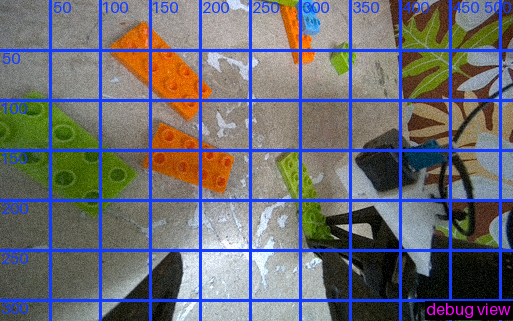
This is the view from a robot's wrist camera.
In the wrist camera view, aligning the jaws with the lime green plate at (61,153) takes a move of 104 millimeters to the left and 47 millimeters up.
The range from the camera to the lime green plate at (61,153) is 96 millimeters.
